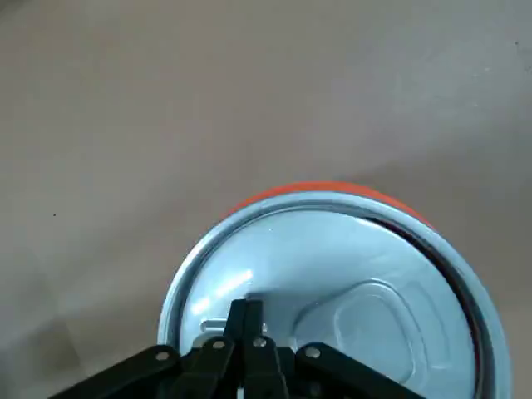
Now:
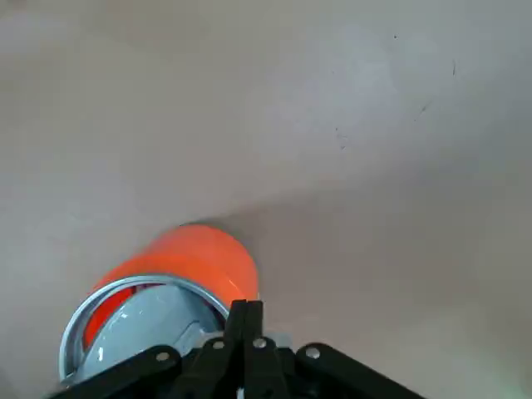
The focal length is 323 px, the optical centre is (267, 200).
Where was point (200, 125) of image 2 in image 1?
[318, 60]
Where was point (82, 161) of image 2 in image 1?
[174, 119]
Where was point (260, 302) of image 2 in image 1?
on the gripper
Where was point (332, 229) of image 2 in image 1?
[518, 188]
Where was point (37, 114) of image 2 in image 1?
[127, 70]
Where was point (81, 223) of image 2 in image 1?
[172, 195]
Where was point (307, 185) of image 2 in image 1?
[475, 126]
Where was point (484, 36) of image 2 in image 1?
out of view
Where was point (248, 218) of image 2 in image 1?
[389, 177]
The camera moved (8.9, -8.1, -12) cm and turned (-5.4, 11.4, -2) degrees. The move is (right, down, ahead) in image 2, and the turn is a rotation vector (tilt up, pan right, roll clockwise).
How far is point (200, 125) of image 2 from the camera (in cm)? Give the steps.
In image 1: (318, 60)
Lens distortion: small
With the camera's turn undone = (318, 60) rotated by (5.4, -11.4, 2) degrees = (260, 25)
Parallax in y = 25 − 125 = -100 px
Pixels from centre = 25 − 200 = -175 px
Depth = (focal length × move down − pixels from centre × move ahead) / parallax = (323 × (-8.1) − (-175) × (-12)) / (-100) = (-2616.3 − 2100) / (-100) = -4716.3 / (-100) = 47.2 cm
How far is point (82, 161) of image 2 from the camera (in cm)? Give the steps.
In image 1: (174, 119)
Lens distortion: small
With the camera's turn undone = (174, 119) rotated by (5.4, -11.4, 2) degrees = (99, 72)
Parallax in y = 72 − 161 = -89 px
Pixels from centre = 72 − 200 = -128 px
Depth = (focal length × move down − pixels from centre × move ahead) / parallax = (323 × (-8.1) − (-128) × (-12)) / (-89) = (-2616.3 − 1536) / (-89) = -4152.3 / (-89) = 46.7 cm
